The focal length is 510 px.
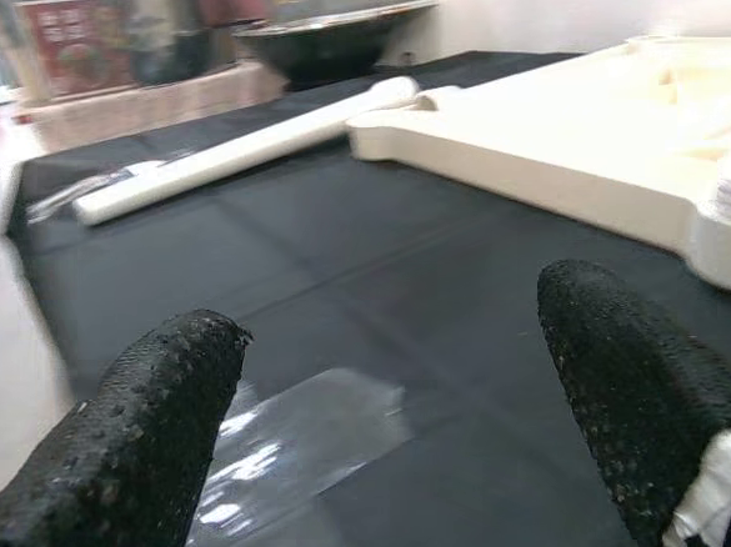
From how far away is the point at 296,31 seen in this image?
94.0 cm

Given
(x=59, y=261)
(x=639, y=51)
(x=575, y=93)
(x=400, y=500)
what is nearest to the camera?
(x=400, y=500)

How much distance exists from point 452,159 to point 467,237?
0.109 m

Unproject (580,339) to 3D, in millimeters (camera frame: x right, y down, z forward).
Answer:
(36, 11, 86)

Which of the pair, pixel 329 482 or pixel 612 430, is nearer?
pixel 612 430

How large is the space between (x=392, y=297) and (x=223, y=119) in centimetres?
52.5

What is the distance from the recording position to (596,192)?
32.4 centimetres

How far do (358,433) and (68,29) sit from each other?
1143 mm

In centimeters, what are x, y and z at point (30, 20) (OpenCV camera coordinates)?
(-65.0, -49.1, 98.2)

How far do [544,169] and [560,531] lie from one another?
0.830 feet

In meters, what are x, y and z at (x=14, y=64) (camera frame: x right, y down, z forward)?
(-0.693, -0.413, 0.998)

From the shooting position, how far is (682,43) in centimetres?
65.2

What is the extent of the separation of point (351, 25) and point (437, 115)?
563 millimetres

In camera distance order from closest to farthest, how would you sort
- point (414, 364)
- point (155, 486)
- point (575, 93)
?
point (155, 486)
point (414, 364)
point (575, 93)

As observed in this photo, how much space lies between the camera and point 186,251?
0.378m

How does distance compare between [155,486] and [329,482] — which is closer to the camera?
[155,486]

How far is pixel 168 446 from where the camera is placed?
0.070 m

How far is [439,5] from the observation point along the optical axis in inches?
41.67

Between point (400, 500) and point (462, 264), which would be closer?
point (400, 500)

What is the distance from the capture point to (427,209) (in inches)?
15.46

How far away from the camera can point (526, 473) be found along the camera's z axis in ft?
0.604

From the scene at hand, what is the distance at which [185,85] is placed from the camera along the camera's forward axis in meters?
1.132

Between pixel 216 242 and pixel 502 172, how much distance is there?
22.3cm
